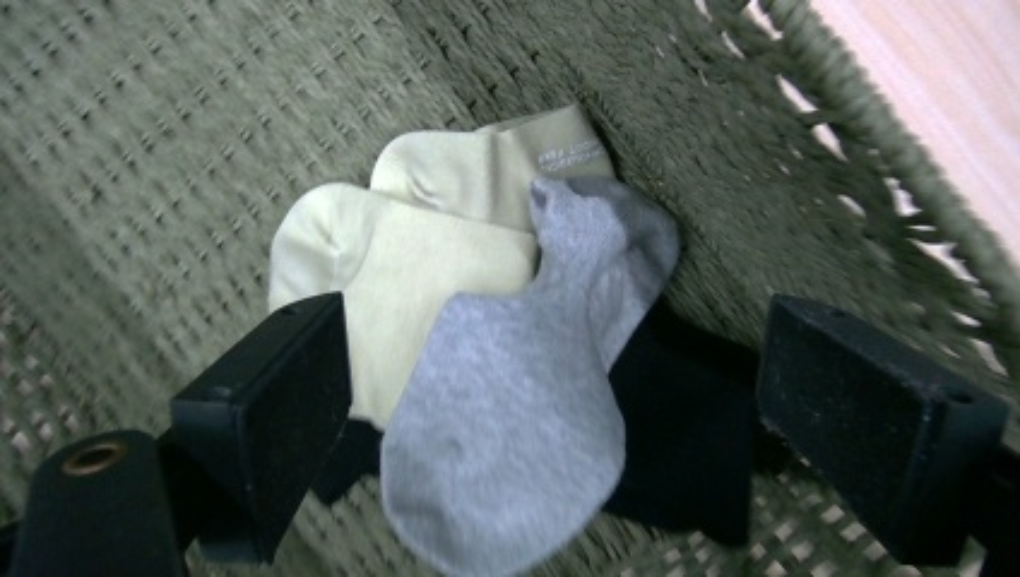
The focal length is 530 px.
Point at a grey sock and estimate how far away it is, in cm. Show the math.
Position in the image: (503, 433)
Opposite edges: (430, 331), (619, 417)
Size in pixels = √((619 - 430)² + (417 - 331)²) = 208 px
True size ≈ 6.4 cm
Distance from the camera = focal length · true size / size in pixels = 530 · 6.4 / 208 = 16.3 cm
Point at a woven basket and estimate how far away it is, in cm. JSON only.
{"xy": [188, 109], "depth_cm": 21.8}
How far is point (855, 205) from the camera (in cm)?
10.8
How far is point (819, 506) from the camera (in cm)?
17.3
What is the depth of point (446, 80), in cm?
21.0
